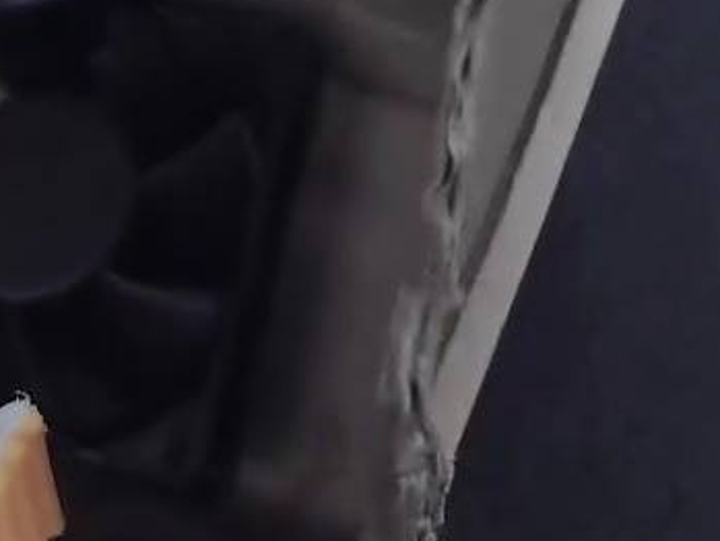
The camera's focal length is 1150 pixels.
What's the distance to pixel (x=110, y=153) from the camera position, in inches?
roughly 8.5 in
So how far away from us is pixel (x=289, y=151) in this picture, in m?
roughly 0.233 m
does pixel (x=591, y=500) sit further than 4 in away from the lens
yes
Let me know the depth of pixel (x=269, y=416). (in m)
roughly 0.234 m
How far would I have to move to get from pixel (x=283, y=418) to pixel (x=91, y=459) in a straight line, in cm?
roughly 4.4 cm
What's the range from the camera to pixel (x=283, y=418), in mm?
roughly 234 mm
